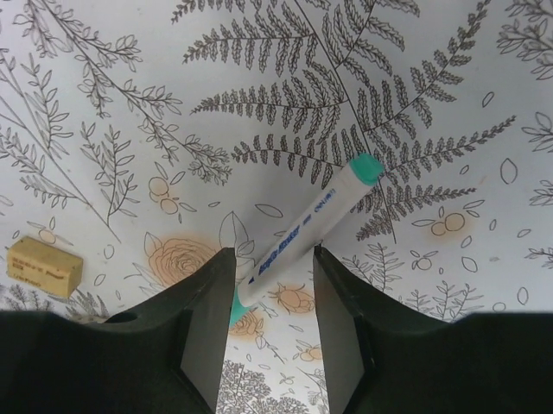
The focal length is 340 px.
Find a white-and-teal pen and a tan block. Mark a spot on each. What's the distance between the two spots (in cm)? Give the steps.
White-and-teal pen: pixel (306, 226), depth ≈ 14.3 cm
Tan block: pixel (42, 266), depth ≈ 17.0 cm
Difference across the image ≈ 13.2 cm
Depth difference = 17.0 - 14.3 = 2.7 cm
Total distance = sqrt(difference across the image^2 + depth difference^2) = sqrt(13.2^2 + 2.7^2) = 13.5 cm
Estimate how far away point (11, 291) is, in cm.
20.6
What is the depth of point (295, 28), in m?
0.11
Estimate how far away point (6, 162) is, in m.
0.15
